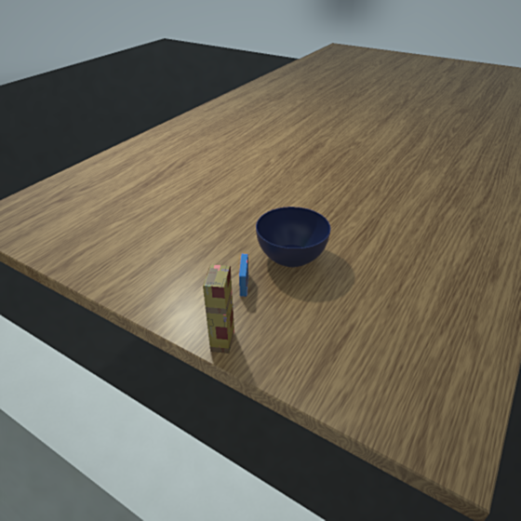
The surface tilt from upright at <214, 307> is 0°.
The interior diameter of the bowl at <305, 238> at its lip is 0.122 m.
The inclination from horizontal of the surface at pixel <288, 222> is 68°.
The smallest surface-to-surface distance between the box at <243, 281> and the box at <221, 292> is 0.073 m.
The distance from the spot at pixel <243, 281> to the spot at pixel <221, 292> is 0.142 m.
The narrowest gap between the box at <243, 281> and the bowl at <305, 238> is 0.027 m.
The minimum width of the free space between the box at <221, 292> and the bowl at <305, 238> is 0.136 m.
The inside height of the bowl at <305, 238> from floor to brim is 0.062 m.
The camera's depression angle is 38°.
